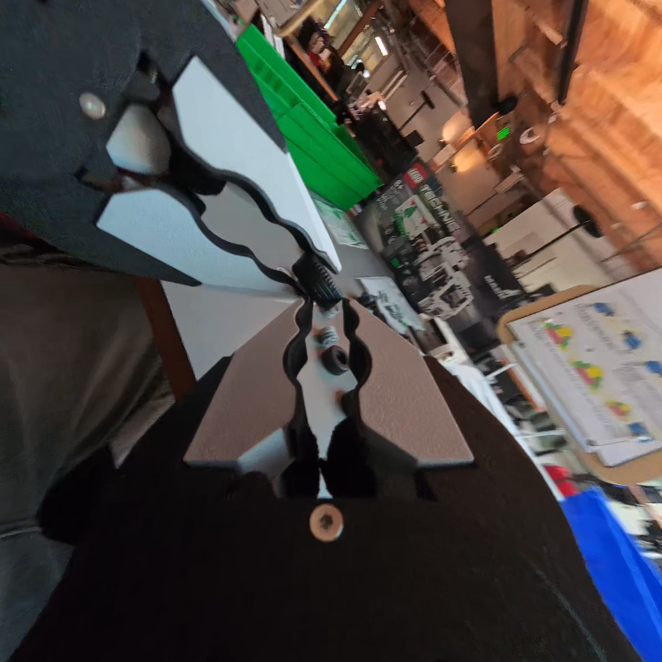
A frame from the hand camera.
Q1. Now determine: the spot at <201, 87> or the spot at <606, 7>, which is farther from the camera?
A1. the spot at <606, 7>

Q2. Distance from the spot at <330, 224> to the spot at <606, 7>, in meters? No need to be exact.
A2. 5.43 m

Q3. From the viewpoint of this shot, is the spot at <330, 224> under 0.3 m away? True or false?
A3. false

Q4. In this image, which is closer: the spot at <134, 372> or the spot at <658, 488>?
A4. the spot at <134, 372>

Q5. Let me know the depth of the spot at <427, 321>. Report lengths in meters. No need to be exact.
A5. 0.34 m

